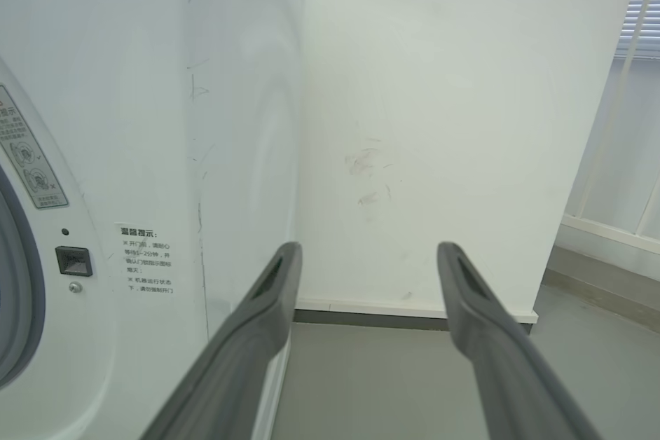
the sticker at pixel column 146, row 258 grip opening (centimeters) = 3.4
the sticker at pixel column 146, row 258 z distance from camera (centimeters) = 22.9
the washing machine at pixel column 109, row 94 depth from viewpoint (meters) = 0.190
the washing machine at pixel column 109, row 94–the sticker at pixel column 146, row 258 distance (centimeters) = 10.3
